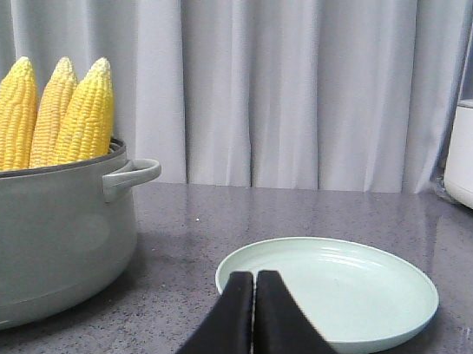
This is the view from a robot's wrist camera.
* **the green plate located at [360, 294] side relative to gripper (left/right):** Right
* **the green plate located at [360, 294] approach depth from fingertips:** 24.7 centimetres
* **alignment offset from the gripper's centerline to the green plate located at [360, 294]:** Right 10.1 centimetres and down 16.6 centimetres
